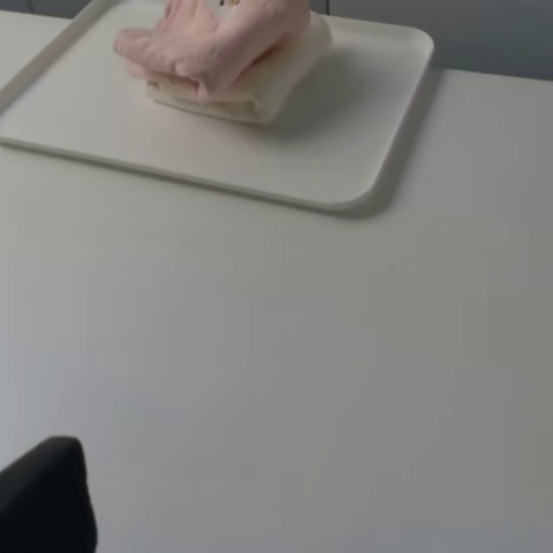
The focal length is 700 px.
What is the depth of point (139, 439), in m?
0.427
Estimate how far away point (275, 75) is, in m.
0.585
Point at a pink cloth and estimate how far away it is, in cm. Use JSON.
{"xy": [196, 52], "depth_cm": 54.3}
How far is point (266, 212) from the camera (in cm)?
54.3
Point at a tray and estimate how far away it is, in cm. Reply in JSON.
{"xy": [73, 104], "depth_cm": 64.4}
